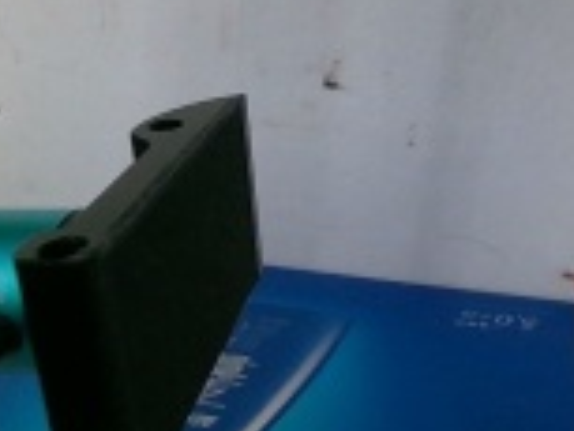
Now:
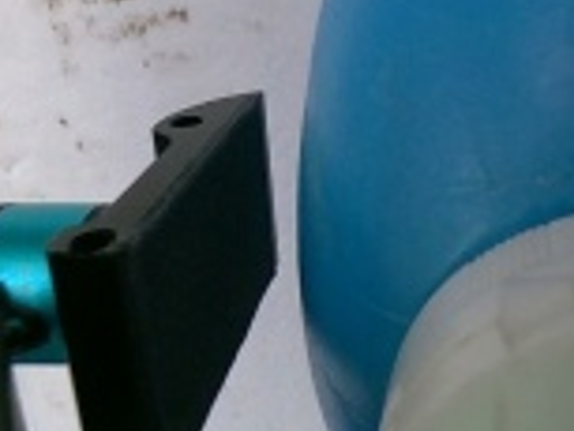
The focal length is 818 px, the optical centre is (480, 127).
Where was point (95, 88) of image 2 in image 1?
out of view
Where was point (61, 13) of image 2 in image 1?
out of view
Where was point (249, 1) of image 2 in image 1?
out of view
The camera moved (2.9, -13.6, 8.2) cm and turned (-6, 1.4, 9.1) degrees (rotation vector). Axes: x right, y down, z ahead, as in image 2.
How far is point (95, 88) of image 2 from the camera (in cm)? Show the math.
In image 1: out of view, so can't triangulate
Depth ≈ 23.4 cm
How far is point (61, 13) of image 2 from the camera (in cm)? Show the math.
In image 1: out of view, so can't triangulate
Depth ≈ 22.8 cm
